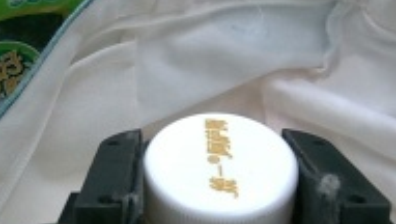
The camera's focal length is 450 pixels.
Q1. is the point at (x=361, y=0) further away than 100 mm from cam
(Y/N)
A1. Y

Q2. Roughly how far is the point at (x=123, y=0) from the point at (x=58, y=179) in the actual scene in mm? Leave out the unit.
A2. 103

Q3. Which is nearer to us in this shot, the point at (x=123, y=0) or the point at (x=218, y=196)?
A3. point at (x=218, y=196)

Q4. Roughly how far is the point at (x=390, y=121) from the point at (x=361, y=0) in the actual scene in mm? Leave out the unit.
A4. 70

